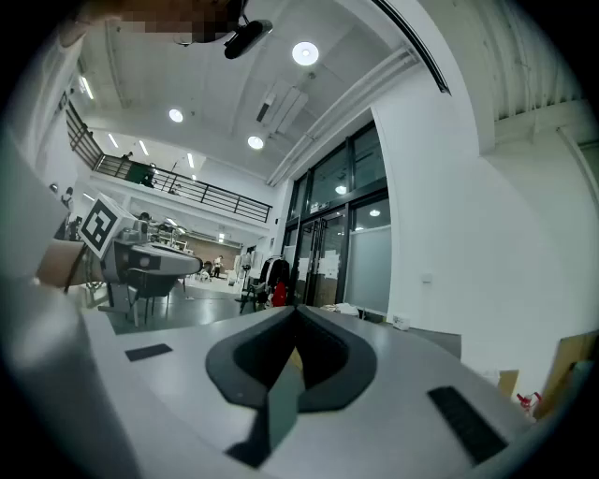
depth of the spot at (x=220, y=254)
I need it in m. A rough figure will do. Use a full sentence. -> The distance between the lens and the spot at (x=220, y=254) is 7.16 m.
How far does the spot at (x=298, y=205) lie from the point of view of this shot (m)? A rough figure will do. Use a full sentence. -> The spot at (x=298, y=205) appears at a camera distance of 4.81 m.
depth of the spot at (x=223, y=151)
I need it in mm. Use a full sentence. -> In this image, the depth of the spot at (x=223, y=151) is roughly 4813 mm.
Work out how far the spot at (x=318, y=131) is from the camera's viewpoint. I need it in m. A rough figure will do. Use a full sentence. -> Seen from the camera, the spot at (x=318, y=131) lies at a depth of 3.45 m.
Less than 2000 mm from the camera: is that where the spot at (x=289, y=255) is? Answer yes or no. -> No
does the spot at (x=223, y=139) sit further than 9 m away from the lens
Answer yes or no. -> No
